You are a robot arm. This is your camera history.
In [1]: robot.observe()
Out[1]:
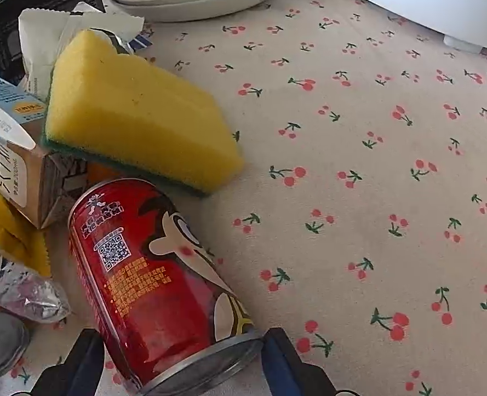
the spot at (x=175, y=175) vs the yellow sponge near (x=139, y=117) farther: spot at (x=175, y=175)
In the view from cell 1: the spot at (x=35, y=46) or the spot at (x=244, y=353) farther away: spot at (x=35, y=46)
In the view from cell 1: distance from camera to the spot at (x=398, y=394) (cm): 11.0
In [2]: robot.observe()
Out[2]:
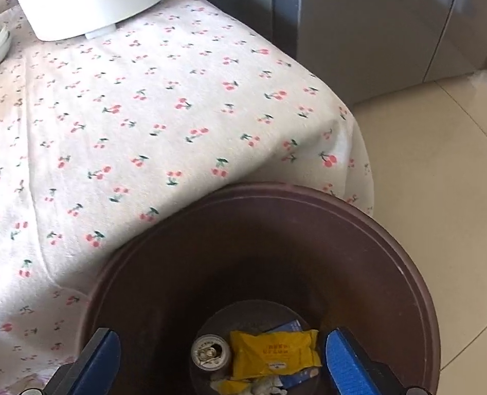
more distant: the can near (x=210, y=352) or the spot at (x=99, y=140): can near (x=210, y=352)
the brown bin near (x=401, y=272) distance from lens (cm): 20.7
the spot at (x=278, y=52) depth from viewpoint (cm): 30.1
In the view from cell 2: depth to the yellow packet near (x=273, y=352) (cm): 36.9
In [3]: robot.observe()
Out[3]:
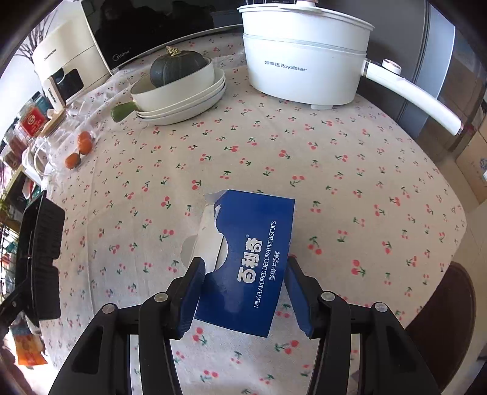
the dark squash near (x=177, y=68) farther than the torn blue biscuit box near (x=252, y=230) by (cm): 9.8
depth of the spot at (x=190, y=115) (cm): 25.4
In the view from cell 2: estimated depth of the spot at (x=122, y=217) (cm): 19.6
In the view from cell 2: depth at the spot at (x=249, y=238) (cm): 28.5
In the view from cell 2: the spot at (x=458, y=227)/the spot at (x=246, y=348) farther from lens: spot at (x=458, y=227)
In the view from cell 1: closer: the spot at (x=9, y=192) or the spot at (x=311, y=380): spot at (x=311, y=380)
